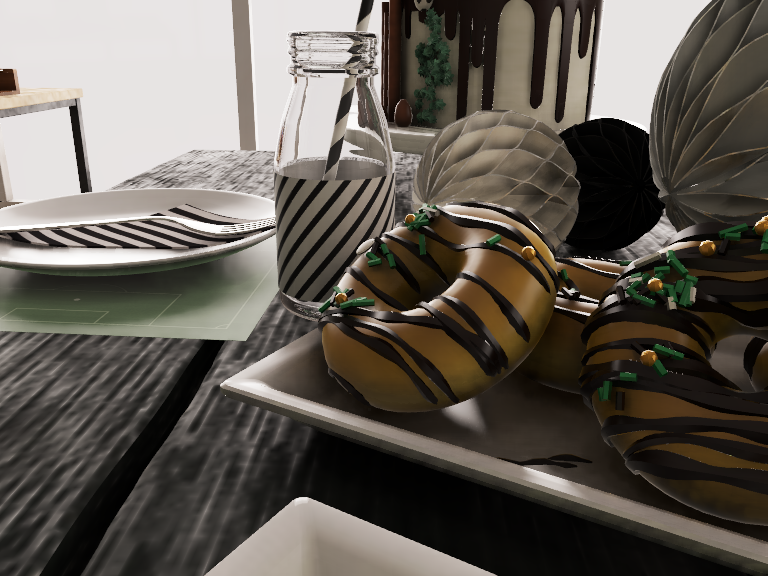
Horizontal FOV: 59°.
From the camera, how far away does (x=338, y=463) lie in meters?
0.228

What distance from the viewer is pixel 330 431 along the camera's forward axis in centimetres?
23.4

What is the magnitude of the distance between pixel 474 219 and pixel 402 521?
10.7cm

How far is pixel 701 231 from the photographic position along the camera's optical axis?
21.3cm

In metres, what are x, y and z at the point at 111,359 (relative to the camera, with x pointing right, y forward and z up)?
(-0.120, 0.301, -0.032)

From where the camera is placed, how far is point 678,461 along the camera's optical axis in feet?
0.594

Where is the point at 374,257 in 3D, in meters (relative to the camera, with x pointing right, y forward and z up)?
(-0.004, 0.262, 0.012)

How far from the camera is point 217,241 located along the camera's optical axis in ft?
1.448

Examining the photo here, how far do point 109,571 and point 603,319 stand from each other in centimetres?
15.8

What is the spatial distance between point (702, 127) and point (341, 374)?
22.0 centimetres

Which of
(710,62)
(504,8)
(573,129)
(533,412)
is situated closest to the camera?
(533,412)

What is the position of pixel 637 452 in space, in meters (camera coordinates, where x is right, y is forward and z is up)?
(0.071, 0.192, -0.046)

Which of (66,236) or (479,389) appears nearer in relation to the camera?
(479,389)

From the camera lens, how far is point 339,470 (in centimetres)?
22.4

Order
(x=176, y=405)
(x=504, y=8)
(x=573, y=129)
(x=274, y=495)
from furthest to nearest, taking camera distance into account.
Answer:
(x=504, y=8) → (x=573, y=129) → (x=176, y=405) → (x=274, y=495)

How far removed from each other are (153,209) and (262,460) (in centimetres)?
35.1

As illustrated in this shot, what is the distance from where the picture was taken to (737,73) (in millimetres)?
314

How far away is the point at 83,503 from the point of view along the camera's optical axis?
0.683ft

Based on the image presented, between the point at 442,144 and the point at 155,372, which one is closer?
the point at 155,372

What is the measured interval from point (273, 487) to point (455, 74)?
468 mm

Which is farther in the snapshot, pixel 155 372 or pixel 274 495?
pixel 155 372

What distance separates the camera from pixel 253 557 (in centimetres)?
15.5
